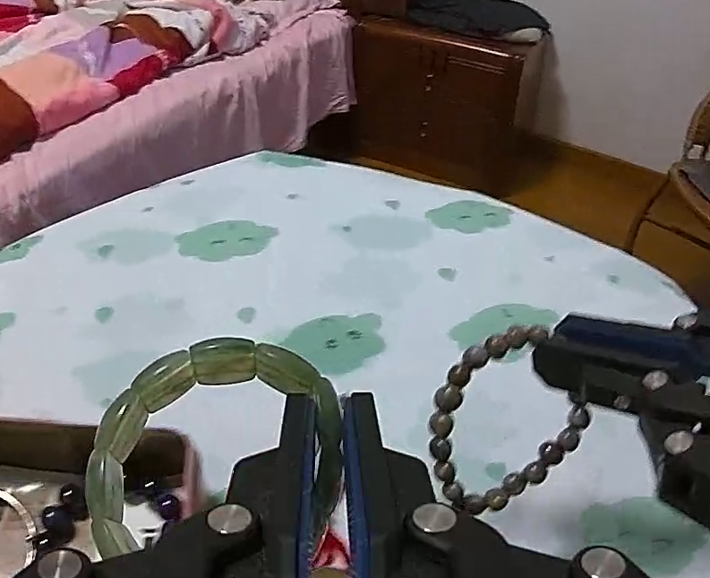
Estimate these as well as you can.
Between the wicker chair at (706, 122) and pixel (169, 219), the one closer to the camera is pixel (169, 219).
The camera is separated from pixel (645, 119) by 161.2 cm.
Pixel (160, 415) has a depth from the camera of 26.7 cm.
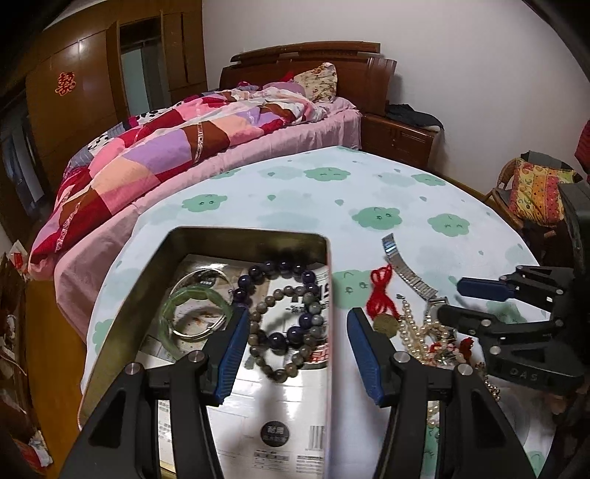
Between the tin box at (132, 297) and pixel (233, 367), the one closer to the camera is pixel (233, 367).
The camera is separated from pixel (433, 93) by 113.3 cm.
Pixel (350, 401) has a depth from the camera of 12.9 cm.
